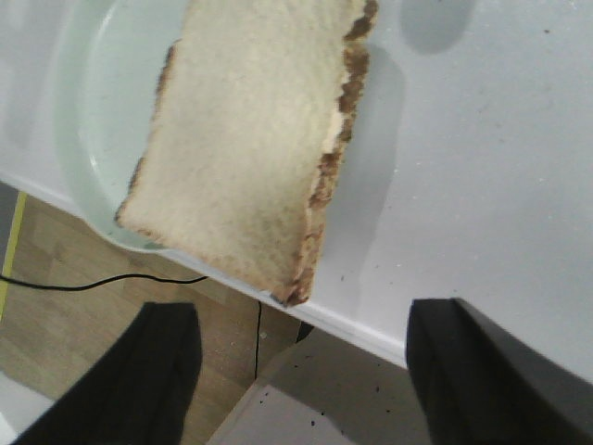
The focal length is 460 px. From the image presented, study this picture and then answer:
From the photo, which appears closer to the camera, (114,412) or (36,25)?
(114,412)

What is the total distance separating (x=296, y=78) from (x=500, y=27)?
86 mm

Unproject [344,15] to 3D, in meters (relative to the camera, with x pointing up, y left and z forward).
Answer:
(0.075, -0.019, 0.176)

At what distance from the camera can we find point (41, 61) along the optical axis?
0.342 metres

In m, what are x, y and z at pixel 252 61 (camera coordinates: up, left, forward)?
(0.064, 0.018, 0.196)

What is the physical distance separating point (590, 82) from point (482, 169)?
0.048 m

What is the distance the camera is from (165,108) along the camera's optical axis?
221 mm

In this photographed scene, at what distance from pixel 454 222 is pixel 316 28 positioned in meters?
0.097

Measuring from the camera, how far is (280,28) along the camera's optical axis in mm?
190

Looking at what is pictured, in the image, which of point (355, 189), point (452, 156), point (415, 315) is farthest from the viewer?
point (355, 189)

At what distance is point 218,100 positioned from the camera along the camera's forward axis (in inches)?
8.09

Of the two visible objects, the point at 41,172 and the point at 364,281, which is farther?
the point at 41,172

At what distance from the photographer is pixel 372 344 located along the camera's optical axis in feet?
0.680

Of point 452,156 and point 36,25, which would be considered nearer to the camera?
point 452,156

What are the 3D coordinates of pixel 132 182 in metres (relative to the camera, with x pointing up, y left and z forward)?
(0.015, 0.081, 0.232)

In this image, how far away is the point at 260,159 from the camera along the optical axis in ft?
0.630

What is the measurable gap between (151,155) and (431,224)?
0.137 meters

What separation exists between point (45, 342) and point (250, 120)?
1791 millimetres

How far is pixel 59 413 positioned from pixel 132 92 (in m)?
0.242

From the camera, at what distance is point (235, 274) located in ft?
0.636

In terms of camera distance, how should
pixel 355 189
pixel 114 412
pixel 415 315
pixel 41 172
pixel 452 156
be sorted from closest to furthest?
pixel 114 412 < pixel 415 315 < pixel 452 156 < pixel 355 189 < pixel 41 172

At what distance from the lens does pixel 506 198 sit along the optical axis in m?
0.183

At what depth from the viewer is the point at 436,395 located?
9.2 cm
